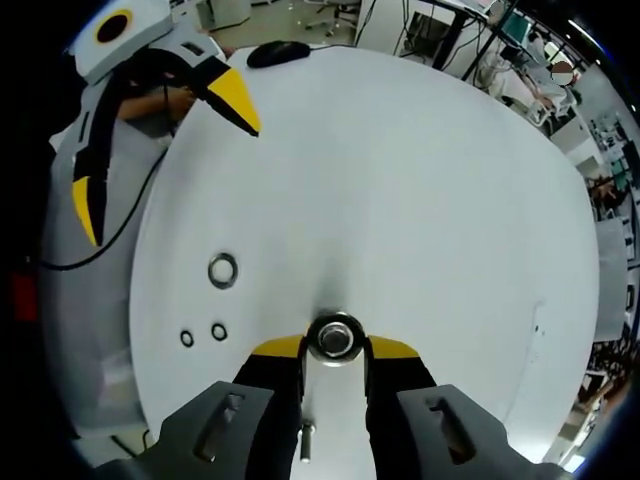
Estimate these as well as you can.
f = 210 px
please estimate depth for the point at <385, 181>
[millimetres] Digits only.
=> 214
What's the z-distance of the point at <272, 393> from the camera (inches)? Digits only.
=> 2.1
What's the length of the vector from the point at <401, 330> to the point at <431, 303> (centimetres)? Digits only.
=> 4.2
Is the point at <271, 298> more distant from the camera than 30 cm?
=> no
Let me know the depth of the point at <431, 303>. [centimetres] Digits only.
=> 19.2
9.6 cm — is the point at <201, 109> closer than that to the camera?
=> no
